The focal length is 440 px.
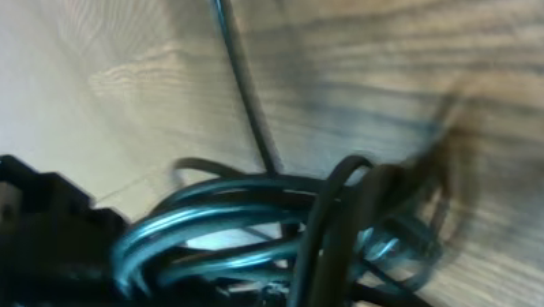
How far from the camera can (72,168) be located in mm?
938

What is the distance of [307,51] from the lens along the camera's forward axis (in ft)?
0.496

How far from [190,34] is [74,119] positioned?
2.486 ft

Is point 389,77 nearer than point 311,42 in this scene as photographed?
Yes

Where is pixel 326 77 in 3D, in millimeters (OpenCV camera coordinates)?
(19, -26, 149)

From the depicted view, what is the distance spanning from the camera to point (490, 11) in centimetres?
8.5

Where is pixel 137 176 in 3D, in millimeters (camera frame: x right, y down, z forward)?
(-288, 50, 987)

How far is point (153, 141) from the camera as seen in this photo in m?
0.561

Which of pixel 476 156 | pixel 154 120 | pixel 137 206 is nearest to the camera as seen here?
pixel 476 156

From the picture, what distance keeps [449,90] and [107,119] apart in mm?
910

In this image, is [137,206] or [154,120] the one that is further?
[137,206]

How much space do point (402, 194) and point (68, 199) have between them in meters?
0.133

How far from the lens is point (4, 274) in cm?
13.7

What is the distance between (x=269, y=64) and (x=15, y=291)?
0.116 metres

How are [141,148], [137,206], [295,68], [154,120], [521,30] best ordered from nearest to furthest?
[521,30], [295,68], [154,120], [141,148], [137,206]

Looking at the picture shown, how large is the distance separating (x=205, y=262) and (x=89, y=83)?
0.826 meters

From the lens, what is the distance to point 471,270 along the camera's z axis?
13.7cm

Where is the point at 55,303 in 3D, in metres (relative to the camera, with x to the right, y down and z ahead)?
(-0.063, 0.044, 0.136)

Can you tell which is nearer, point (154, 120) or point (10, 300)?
point (10, 300)

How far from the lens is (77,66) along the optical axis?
2.881 ft

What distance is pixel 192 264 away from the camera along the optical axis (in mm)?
138

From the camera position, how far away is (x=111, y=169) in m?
0.967

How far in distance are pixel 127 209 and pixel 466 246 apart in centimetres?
95.1
